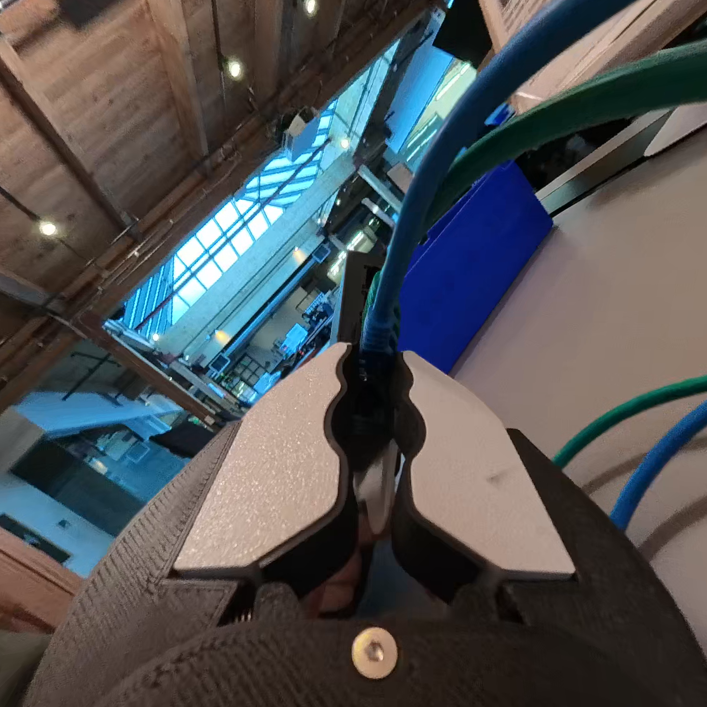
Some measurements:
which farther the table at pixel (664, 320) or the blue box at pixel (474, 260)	The blue box.
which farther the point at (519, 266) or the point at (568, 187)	The point at (568, 187).
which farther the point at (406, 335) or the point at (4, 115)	The point at (4, 115).
